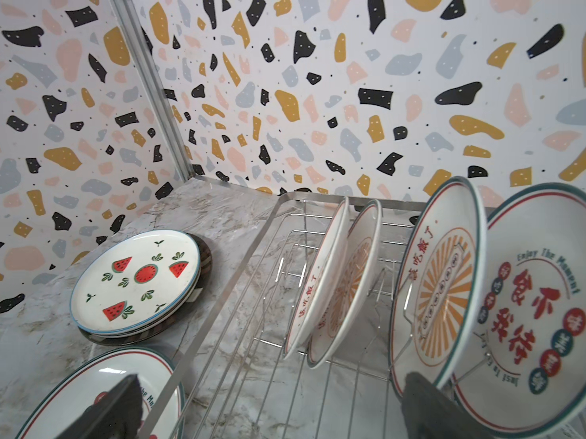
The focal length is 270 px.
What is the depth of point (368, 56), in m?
0.388
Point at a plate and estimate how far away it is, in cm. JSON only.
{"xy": [552, 314], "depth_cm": 20.0}
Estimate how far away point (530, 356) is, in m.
0.208
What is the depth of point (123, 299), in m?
0.418
